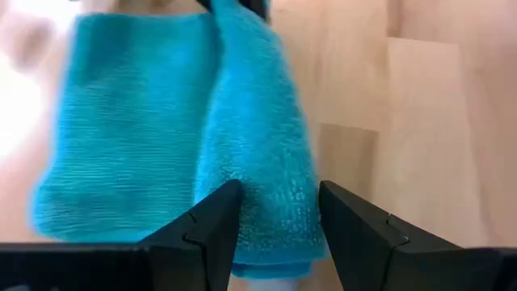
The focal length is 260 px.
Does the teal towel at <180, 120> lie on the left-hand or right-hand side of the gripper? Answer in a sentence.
The teal towel at <180, 120> lies to the gripper's left.
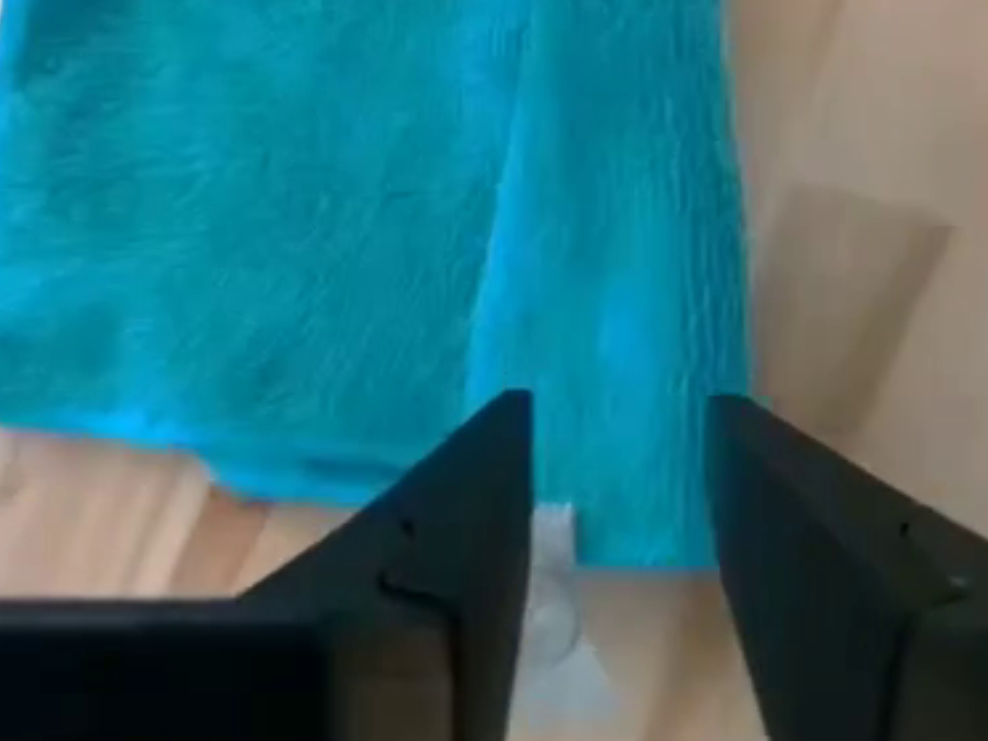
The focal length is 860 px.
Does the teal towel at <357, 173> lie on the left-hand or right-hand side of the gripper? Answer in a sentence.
The teal towel at <357, 173> lies to the gripper's left.
